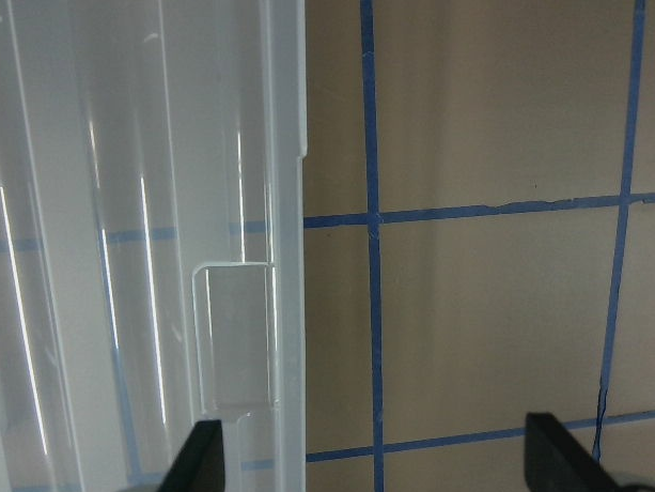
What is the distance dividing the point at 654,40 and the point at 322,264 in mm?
351

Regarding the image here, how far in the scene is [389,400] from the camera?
0.488 m

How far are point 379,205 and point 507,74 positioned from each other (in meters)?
0.155

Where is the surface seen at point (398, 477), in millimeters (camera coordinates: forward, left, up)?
(513, -73, -241)

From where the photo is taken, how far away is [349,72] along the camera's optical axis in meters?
0.403

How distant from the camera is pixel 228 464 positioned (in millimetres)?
479

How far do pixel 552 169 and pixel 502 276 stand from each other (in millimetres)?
108

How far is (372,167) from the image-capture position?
42.6cm

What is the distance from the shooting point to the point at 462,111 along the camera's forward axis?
42.1cm

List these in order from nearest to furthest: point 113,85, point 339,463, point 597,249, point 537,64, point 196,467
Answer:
point 196,467 → point 113,85 → point 537,64 → point 597,249 → point 339,463

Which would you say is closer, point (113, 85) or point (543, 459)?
point (543, 459)

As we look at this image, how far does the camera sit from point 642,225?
466 millimetres

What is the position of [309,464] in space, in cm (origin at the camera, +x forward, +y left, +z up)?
(49.8, 1.8, -22.0)

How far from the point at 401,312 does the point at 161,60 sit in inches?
11.71

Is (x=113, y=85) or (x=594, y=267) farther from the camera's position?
(x=594, y=267)

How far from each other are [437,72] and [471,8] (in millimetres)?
56

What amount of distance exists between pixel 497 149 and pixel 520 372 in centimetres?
22.7

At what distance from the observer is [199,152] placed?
409 mm

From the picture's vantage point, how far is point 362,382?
48.0 centimetres

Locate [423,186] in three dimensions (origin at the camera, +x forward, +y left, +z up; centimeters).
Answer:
(43.5, -8.5, 5.2)

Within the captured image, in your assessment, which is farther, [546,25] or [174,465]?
[546,25]

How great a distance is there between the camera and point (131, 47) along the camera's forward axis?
38.3 cm

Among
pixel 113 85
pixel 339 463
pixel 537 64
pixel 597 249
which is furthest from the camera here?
pixel 339 463
